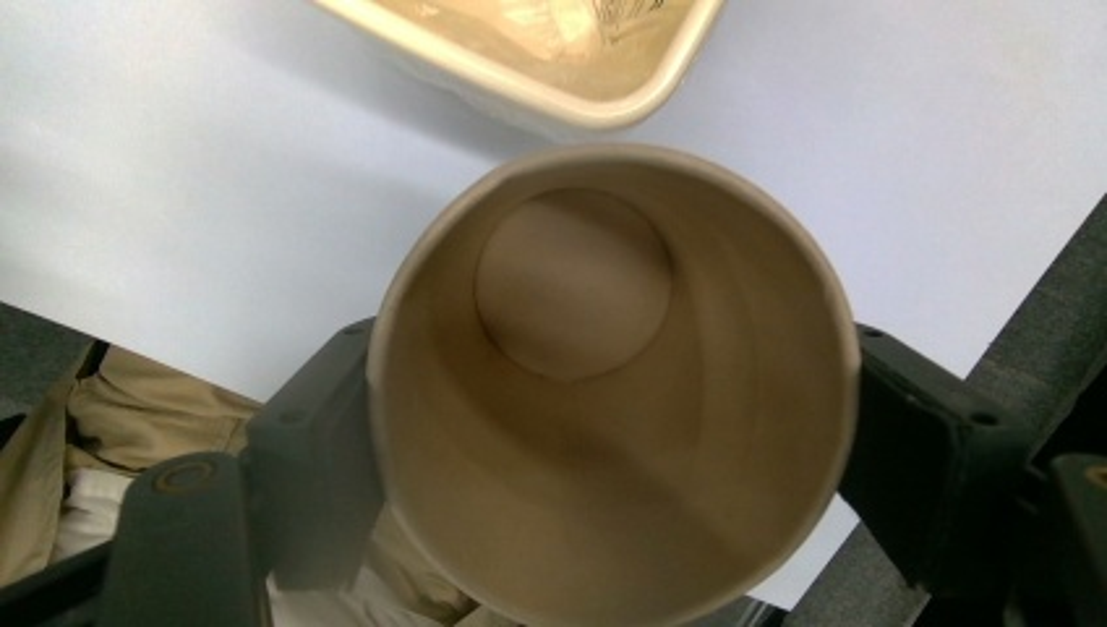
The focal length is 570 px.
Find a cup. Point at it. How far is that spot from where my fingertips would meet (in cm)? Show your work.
Where the fingertips would meet: pixel (597, 346), depth ≈ 11.2 cm
Cup: pixel (614, 393), depth ≈ 13.1 cm
Ahead = object depth − fingertip depth = 13.1 − 11.2 = 1.9 cm
Right of the fingertips ≈ 0.5 cm
Down from the fingertips ≈ 1.2 cm
Total distance = √(ahead² + right² + down²) = √(1.9² + 0.5² + 1.2²) = 2.3 cm
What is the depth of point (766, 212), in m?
0.065
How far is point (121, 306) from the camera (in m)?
0.347
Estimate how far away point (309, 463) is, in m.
0.062
